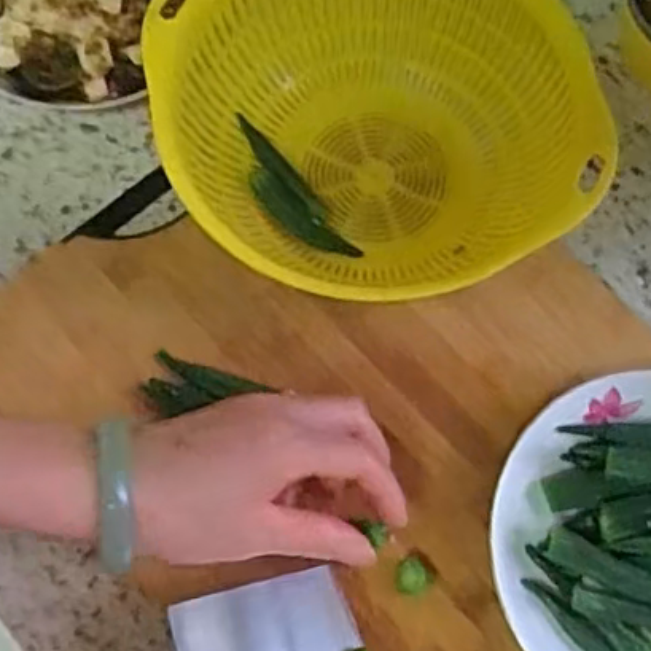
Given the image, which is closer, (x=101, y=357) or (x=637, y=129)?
(x=101, y=357)

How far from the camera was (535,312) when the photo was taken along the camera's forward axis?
505 mm

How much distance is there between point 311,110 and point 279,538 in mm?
262

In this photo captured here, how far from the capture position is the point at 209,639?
0.390 metres

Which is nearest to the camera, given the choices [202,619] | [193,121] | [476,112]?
[202,619]

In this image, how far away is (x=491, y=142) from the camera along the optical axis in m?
0.507

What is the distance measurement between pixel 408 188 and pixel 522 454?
17.2 cm

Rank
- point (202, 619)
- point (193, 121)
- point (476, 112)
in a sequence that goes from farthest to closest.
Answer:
point (476, 112), point (193, 121), point (202, 619)

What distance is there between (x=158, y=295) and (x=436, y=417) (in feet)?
0.556

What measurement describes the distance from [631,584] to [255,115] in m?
0.324

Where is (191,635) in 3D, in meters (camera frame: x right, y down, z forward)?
(-0.057, 0.133, 0.386)

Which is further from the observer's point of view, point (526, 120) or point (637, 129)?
point (637, 129)

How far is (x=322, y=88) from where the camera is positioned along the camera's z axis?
1.740ft

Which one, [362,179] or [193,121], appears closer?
[193,121]

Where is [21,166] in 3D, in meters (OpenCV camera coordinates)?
(-0.185, -0.097, 0.561)

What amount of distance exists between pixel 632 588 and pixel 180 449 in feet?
0.712

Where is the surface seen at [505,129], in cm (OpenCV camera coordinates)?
(10.2, -11.1, 50.0)

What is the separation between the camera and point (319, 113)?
532 mm

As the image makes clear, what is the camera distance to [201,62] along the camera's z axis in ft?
1.562

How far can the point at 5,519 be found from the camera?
35.5 cm

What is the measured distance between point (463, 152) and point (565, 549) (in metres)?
0.232

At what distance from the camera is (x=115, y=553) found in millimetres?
377

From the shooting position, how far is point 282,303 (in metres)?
0.504
